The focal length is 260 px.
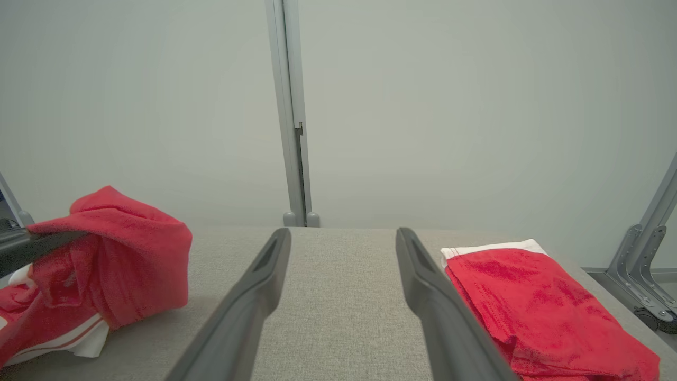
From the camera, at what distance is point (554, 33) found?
546mm

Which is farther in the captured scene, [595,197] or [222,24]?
[595,197]

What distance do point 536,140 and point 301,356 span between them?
29.42 inches

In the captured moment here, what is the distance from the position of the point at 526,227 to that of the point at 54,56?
138.6 centimetres

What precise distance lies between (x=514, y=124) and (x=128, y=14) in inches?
38.27

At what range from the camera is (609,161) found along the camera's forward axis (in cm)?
65.1

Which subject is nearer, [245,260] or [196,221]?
[245,260]

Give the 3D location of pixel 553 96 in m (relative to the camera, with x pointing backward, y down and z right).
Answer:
(-0.601, -0.274, 0.514)

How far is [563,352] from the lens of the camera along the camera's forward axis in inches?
7.71

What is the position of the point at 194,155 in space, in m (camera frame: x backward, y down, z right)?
(-0.744, -0.160, -0.408)

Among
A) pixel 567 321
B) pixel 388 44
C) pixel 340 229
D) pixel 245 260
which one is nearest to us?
pixel 567 321

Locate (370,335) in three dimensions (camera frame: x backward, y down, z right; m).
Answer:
(-0.254, 0.121, 0.032)

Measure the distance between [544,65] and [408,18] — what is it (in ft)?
1.08

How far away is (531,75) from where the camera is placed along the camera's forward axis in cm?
58.8

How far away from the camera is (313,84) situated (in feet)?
2.10

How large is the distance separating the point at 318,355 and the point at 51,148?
105.6 cm

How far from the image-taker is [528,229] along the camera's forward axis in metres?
0.76

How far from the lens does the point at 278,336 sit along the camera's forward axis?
25.3 centimetres

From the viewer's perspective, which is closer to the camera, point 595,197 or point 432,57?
point 432,57

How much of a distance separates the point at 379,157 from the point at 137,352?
621 millimetres

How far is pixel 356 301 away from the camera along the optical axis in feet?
0.96

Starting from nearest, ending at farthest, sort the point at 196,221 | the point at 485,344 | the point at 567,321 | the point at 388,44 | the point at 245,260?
1. the point at 485,344
2. the point at 567,321
3. the point at 245,260
4. the point at 388,44
5. the point at 196,221

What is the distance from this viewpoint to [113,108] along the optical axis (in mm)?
697
